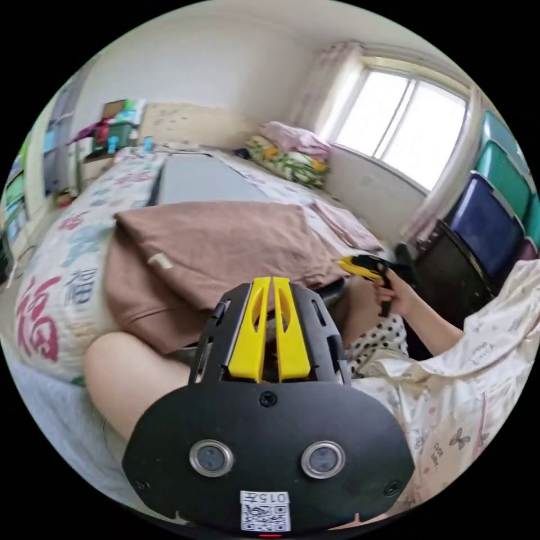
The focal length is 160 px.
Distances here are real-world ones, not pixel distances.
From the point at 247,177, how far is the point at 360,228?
1.11 m

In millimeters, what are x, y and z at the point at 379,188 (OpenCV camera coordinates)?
(1450, -1179, 1632)

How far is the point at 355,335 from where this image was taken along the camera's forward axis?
1.693ft

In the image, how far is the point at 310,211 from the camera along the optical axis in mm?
1148

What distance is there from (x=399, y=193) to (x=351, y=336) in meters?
2.03

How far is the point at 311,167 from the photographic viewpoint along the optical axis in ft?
6.45

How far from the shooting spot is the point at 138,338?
0.24 m

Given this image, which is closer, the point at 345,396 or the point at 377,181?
the point at 345,396

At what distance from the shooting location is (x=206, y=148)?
2.17 meters

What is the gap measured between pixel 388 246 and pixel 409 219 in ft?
1.54

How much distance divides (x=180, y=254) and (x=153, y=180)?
907 millimetres

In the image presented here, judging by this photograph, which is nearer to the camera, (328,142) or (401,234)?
(401,234)

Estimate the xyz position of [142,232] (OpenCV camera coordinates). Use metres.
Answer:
(-0.384, -0.131, 0.364)

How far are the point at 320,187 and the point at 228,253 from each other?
2.52 metres

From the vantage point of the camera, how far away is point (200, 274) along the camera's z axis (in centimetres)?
35.3

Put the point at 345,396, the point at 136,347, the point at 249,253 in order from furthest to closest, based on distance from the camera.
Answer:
the point at 249,253, the point at 136,347, the point at 345,396

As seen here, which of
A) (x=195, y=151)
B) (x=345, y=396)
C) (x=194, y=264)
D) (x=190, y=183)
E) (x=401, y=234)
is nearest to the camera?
(x=345, y=396)

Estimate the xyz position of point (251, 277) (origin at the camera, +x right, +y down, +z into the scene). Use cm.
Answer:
(-5.3, 0.4, 40.5)

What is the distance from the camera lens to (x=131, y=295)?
26.6cm

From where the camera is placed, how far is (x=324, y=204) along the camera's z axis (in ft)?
4.21

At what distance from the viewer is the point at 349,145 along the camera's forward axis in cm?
205.1

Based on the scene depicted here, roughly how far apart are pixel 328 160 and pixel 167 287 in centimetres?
289.8

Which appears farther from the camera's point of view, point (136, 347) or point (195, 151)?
point (195, 151)
